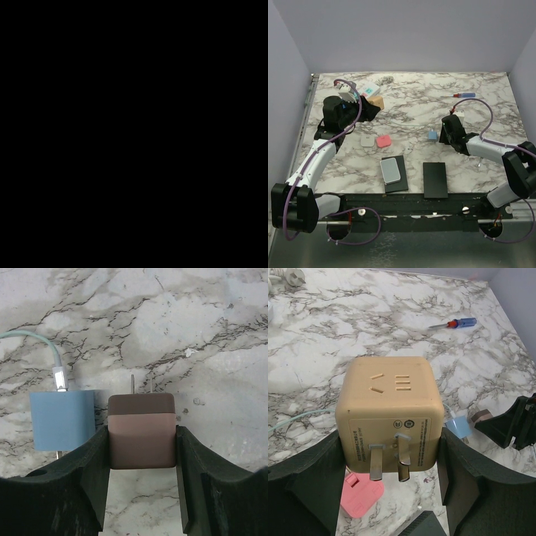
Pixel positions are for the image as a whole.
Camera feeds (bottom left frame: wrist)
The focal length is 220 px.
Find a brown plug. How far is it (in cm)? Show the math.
Pixel: (142, 430)
Edges: (142, 393), (142, 468)
Size in pixels = 468 - 393 = 75 px
True size: about 4.4 cm
Distance from the camera = focal length * true size / size in pixels = 220 * 4.4 / 75 = 12.9 cm
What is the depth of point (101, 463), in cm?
11.0
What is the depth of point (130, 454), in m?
0.128
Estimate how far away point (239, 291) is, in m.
0.160
